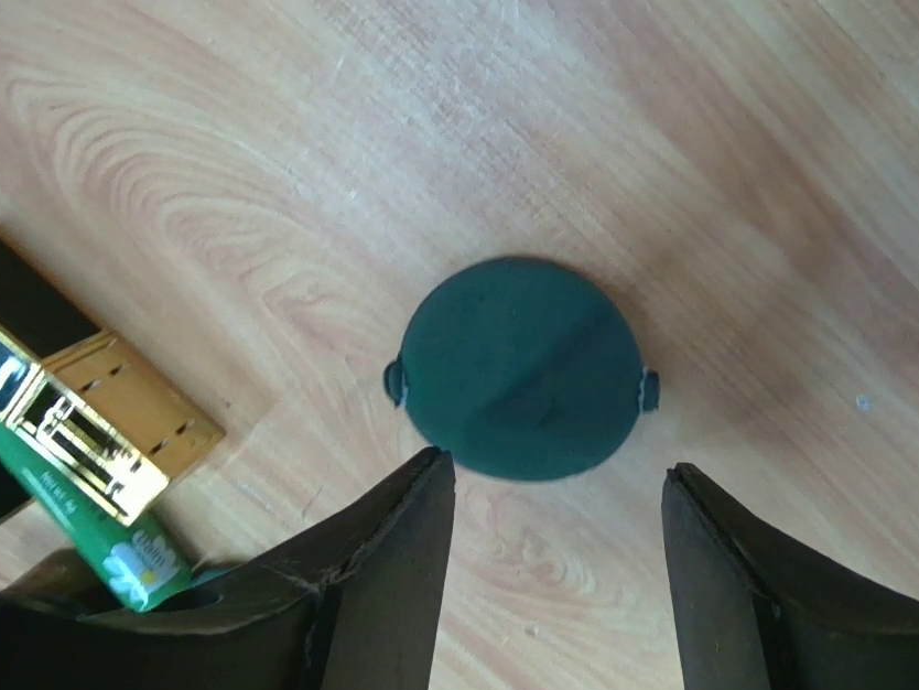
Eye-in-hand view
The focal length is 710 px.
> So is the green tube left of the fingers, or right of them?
left
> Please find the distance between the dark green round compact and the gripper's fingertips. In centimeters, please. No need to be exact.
2
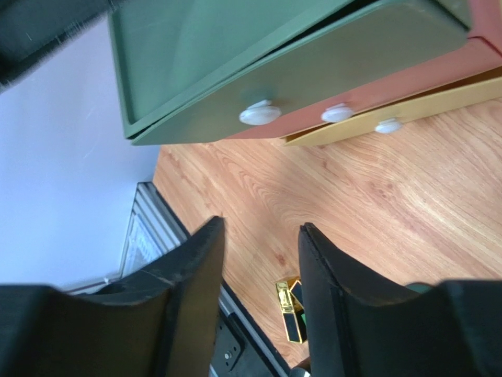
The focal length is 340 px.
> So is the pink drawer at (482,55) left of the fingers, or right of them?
right
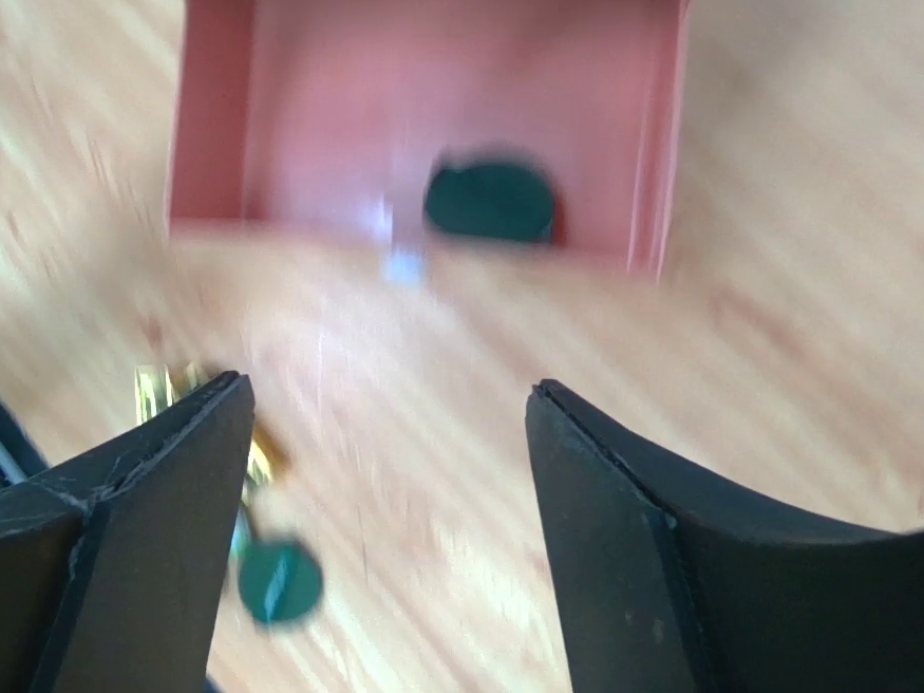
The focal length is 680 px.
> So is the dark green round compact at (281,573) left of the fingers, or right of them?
left
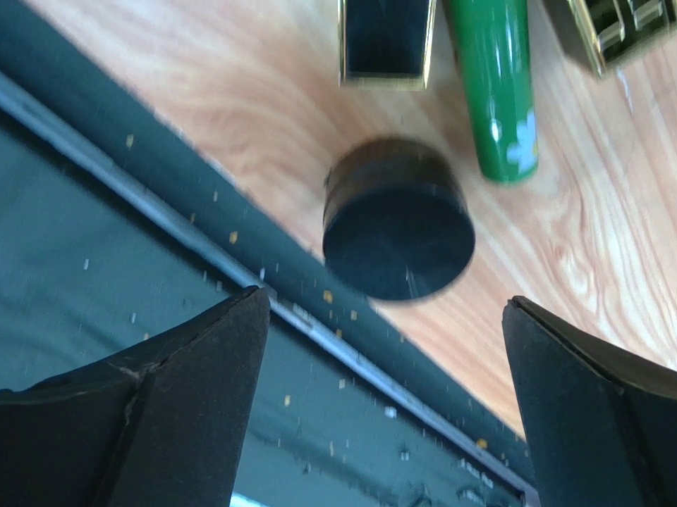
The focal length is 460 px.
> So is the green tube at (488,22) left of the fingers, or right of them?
right
